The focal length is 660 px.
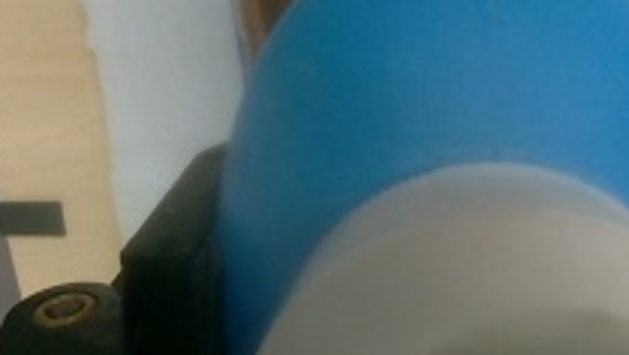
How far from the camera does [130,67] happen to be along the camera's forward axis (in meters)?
0.355

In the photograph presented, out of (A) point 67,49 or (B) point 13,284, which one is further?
(B) point 13,284

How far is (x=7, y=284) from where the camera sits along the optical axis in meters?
1.163

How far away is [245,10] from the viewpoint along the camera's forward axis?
16.9cm

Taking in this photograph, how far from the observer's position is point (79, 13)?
1.180 ft

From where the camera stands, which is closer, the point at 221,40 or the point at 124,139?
the point at 221,40

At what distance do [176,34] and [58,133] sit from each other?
95 mm

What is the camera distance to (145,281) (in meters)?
0.080

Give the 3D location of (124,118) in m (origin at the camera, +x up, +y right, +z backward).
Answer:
(0.032, -0.101, -0.363)

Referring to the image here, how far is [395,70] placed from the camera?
7.5 cm

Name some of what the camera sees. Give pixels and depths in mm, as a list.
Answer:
- bottle [480, 130]: 70 mm

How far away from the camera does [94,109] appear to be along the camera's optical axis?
37.3 cm

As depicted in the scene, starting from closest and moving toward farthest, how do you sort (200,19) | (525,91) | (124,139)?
(525,91) < (200,19) < (124,139)

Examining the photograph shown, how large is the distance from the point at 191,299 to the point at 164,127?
0.290 metres

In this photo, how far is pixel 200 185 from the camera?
9.8 centimetres

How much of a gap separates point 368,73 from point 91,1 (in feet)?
1.022

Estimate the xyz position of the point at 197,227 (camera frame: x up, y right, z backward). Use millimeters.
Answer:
(-6, -15, -85)
